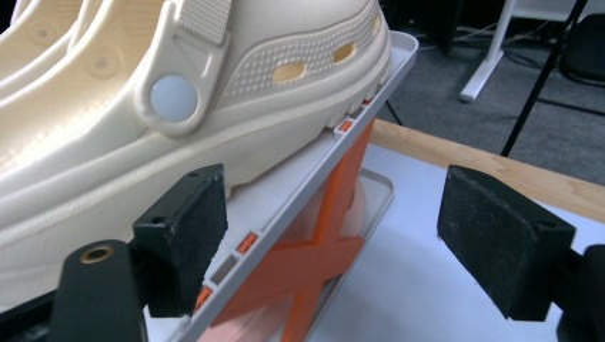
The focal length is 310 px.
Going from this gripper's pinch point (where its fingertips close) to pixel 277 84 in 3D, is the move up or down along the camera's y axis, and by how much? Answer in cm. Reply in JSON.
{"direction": "up", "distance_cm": 4.5}

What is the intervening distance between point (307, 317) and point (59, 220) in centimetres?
17.3

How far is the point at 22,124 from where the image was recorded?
0.148m

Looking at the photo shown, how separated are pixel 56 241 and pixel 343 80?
13.7 centimetres

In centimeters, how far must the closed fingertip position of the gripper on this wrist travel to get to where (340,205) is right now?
8.3

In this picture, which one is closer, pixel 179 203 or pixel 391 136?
pixel 179 203

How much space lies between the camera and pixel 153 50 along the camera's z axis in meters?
0.101

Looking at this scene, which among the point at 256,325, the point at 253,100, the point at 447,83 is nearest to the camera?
the point at 253,100

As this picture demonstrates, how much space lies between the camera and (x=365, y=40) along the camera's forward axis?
16.9 cm

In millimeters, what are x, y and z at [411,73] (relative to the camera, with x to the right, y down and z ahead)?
(577, -513, 1628)

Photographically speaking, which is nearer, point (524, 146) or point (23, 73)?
point (23, 73)

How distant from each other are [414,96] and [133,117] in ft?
5.099

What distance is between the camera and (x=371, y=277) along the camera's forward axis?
282 millimetres

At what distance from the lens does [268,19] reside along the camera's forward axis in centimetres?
12.9

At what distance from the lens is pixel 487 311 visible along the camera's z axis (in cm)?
25.2

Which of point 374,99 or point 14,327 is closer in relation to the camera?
point 14,327

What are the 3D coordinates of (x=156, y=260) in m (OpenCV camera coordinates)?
(-0.031, 0.019, 0.065)

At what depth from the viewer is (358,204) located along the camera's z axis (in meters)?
0.295

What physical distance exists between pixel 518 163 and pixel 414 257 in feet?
0.665

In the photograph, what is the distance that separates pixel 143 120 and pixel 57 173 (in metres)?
0.032

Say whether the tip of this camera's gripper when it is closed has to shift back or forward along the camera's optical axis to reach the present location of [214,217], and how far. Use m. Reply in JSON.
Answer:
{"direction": "back", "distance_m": 0.025}

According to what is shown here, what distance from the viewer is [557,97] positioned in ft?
4.341

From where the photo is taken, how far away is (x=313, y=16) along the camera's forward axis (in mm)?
142

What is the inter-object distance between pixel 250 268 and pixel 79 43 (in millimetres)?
136

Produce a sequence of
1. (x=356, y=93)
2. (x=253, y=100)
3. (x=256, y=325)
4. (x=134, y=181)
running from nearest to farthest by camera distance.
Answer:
(x=134, y=181), (x=253, y=100), (x=356, y=93), (x=256, y=325)

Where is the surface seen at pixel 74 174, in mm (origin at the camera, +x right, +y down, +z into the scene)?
(-74, 1, 100)

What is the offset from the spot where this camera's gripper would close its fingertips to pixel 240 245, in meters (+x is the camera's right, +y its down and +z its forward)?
(-0.033, 0.023, 0.010)
